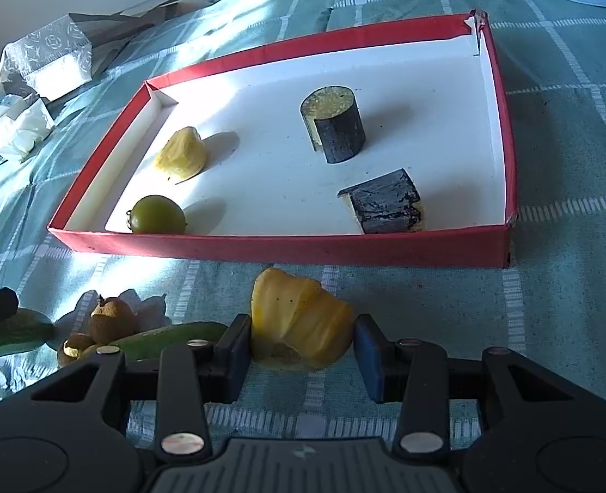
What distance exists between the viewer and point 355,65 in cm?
30.0

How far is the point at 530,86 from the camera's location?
0.237 meters

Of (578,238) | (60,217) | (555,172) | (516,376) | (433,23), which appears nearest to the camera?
(516,376)

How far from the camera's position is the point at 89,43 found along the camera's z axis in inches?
19.75

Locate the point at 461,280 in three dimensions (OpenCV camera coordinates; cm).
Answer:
(7.5, 1.7, 18.3)

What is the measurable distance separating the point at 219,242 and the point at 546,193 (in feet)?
0.581

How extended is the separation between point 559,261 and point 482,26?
0.177 meters

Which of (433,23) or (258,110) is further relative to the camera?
(258,110)

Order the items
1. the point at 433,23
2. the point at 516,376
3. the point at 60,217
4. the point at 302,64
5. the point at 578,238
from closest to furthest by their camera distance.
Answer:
the point at 516,376 < the point at 578,238 < the point at 433,23 < the point at 60,217 < the point at 302,64

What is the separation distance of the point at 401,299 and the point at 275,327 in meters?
0.084

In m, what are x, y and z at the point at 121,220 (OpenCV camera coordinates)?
(-0.142, -0.019, 0.296)

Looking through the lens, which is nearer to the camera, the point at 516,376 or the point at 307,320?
the point at 516,376

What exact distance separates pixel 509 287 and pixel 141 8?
0.675 meters

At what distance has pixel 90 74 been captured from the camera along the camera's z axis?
0.514 metres

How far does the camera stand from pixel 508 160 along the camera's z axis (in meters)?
0.175

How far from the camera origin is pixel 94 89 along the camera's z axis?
520 mm

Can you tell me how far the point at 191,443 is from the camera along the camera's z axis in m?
0.058

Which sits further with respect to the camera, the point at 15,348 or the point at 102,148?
the point at 102,148

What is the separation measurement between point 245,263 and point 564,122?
0.217 m

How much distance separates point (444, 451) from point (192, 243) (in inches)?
7.35

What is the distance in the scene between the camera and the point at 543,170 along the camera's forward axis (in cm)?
19.8

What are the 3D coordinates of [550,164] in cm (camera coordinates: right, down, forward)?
(14.2, -4.5, 19.9)

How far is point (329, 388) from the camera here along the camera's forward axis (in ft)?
0.580
